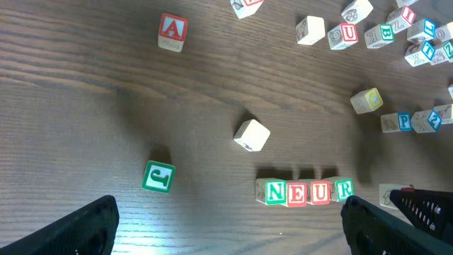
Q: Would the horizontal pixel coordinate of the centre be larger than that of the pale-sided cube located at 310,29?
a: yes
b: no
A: b: no
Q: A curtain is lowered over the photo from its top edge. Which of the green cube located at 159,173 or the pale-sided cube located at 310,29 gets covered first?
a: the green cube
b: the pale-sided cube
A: b: the pale-sided cube
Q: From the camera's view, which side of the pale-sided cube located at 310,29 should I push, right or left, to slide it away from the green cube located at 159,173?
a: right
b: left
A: b: left
